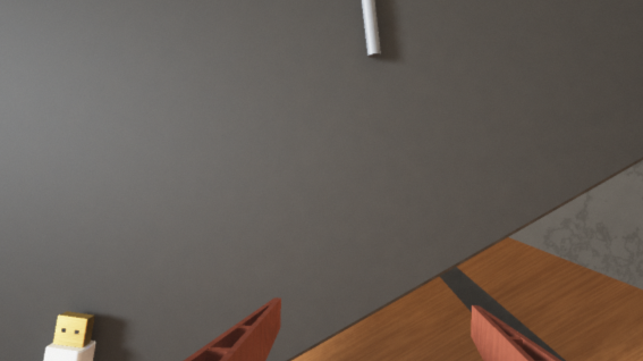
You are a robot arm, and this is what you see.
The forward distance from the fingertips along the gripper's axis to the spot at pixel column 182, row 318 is 3.1 centimeters.
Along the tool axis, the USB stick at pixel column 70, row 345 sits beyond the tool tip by 2.1 centimeters.
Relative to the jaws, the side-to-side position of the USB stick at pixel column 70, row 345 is 12.5 centimeters left.
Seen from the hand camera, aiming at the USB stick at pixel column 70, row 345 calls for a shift down.
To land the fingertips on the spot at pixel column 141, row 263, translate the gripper 10.1 centimeters left, 0.9 centimeters up and 3.0 centimeters forward.
